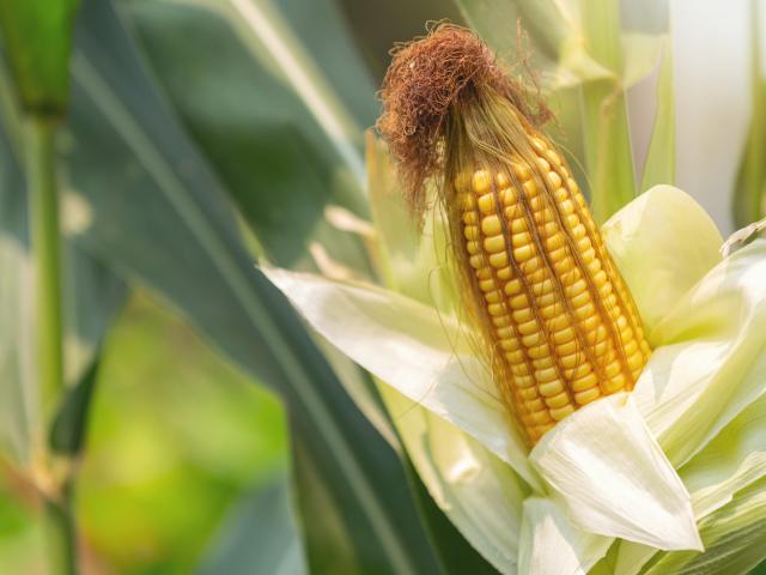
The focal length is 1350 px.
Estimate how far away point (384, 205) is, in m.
0.533
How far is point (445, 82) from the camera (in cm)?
44.6
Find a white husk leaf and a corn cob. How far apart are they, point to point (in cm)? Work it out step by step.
White husk leaf: at (616, 477), depth ≈ 43.6 cm
Corn cob: at (514, 229), depth ≈ 44.4 cm
Gap across the image ≈ 8.7 cm
Depth gap = 44.4 − 43.6 = 0.8 cm
Distance = √(gap across the image² + depth gap²) = √(8.7² + 0.8²) = 8.7 cm
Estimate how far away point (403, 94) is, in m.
0.454
